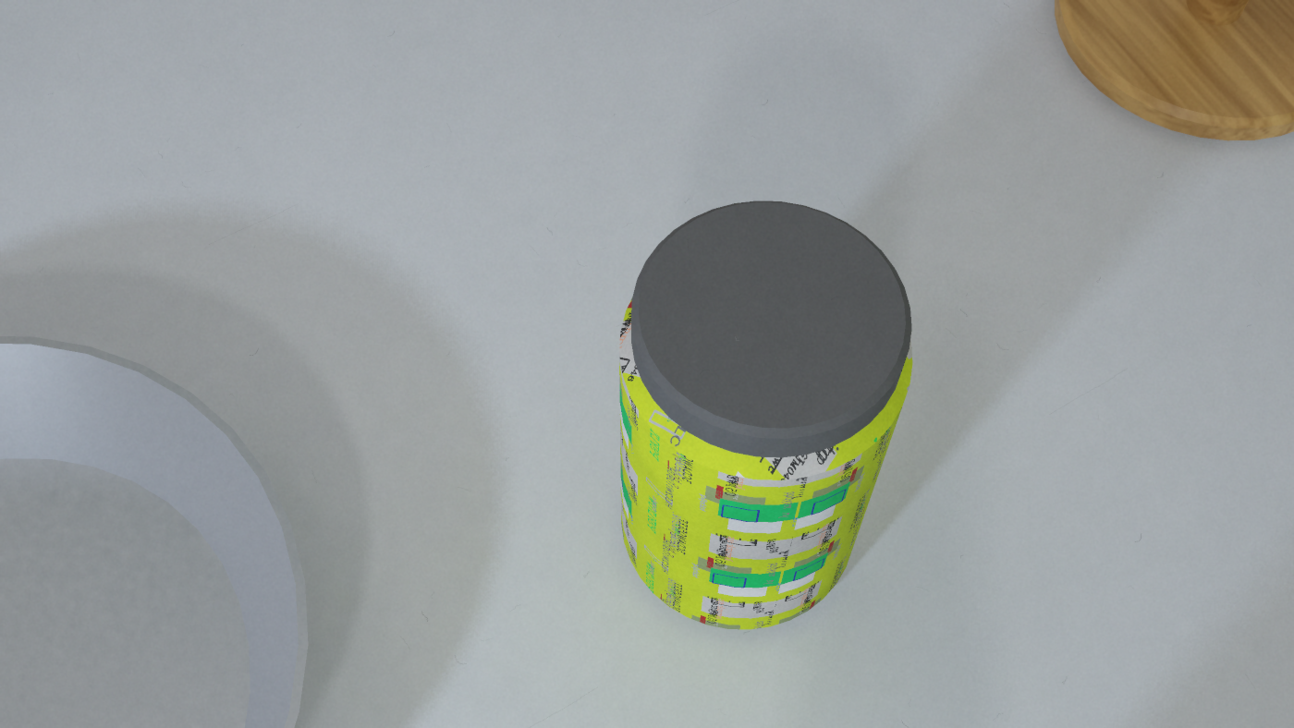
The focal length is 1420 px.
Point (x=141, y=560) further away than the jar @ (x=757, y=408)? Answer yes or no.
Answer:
Yes
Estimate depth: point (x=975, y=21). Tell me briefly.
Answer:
0.631 meters.
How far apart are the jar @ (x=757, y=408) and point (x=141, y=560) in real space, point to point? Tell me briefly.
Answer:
~0.247 meters
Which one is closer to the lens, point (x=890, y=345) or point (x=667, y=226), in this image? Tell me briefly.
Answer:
Point (x=890, y=345).
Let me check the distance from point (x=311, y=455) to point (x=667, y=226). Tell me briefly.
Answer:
Roughly 0.167 meters in a straight line.
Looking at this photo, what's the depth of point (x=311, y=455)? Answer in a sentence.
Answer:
It's 0.520 meters away.
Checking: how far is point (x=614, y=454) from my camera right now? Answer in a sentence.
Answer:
It's about 0.522 meters away.
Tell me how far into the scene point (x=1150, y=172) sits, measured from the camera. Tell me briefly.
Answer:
Roughly 0.590 meters from the viewpoint.
